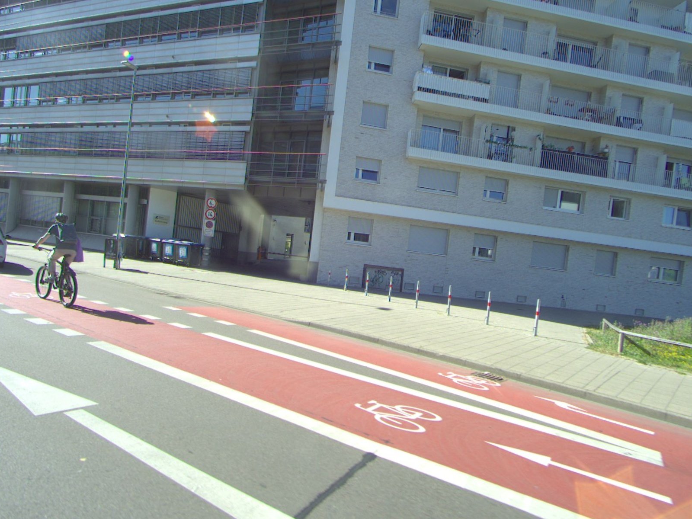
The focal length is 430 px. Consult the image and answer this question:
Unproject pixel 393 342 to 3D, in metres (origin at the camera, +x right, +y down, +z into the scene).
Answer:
(1.00, 1.67, 8.91)

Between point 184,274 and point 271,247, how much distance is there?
28663 mm

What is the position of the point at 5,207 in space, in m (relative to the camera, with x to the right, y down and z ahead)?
(-25.63, -3.73, 32.59)

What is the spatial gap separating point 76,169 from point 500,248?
2660 centimetres

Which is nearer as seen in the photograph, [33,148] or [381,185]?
[381,185]

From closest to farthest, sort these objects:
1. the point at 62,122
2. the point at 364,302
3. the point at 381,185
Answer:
the point at 364,302
the point at 381,185
the point at 62,122

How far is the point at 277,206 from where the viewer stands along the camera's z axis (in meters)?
28.4

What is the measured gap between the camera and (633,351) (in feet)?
33.8

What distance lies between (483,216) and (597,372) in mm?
16144

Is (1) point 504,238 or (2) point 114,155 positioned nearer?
(1) point 504,238

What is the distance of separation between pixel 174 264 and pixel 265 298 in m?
12.0

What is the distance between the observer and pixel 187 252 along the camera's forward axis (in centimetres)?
2327

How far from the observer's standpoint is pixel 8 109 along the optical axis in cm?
3058

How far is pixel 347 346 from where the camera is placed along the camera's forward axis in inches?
334

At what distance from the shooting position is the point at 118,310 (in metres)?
9.27

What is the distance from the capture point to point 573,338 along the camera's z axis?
472 inches

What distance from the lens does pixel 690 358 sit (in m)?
9.24

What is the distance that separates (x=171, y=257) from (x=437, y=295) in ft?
49.1

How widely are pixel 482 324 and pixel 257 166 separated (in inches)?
659

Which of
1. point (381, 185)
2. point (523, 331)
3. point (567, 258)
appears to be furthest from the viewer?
point (567, 258)

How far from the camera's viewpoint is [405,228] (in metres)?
23.0

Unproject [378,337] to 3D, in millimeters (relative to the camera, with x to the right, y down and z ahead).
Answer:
(700, 1629, 9209)

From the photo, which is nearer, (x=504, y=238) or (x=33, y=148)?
(x=504, y=238)
